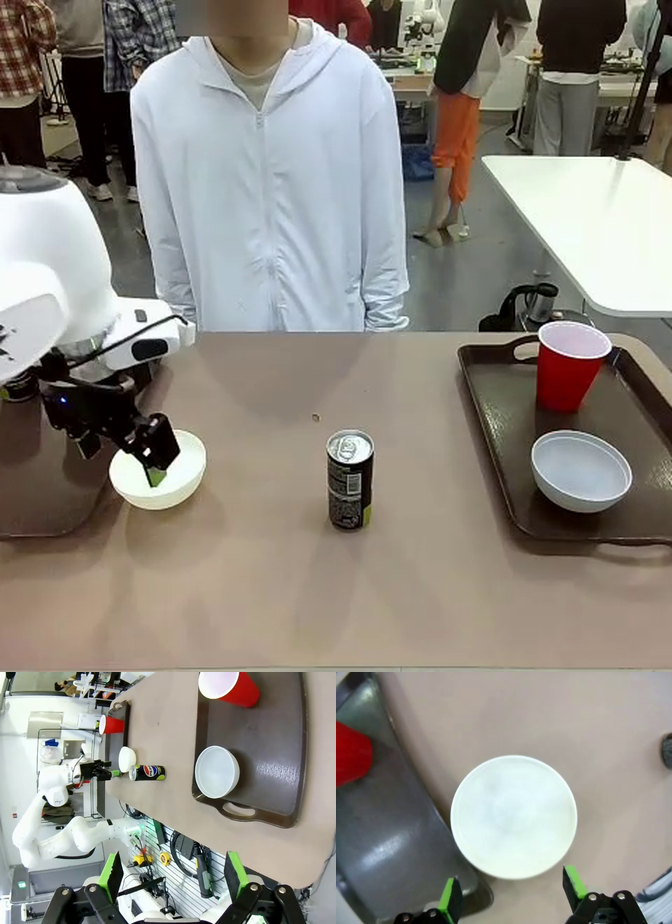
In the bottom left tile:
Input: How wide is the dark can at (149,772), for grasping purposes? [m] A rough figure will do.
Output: I'd put it at 0.05 meters.
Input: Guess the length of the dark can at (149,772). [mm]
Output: around 123 millimeters
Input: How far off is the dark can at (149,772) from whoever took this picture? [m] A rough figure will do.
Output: That's 0.60 meters.
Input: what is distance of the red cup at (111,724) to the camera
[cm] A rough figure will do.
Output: About 82 centimeters from the camera.
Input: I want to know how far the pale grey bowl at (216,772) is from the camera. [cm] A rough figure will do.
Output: Looks like 45 centimeters.
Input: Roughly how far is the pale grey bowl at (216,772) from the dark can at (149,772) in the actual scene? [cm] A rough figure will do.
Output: It comes to 23 centimeters.
